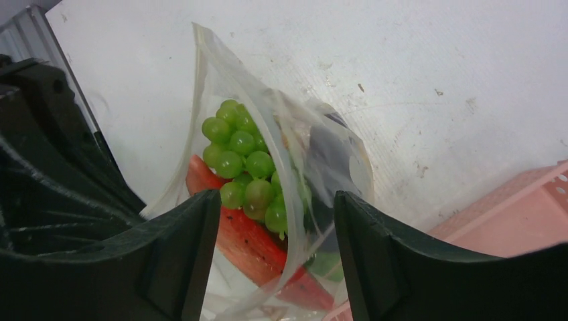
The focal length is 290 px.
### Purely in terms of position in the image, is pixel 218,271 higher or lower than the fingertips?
lower

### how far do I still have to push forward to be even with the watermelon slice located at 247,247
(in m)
0.011

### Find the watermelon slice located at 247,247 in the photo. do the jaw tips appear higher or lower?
higher

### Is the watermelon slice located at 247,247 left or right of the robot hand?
left

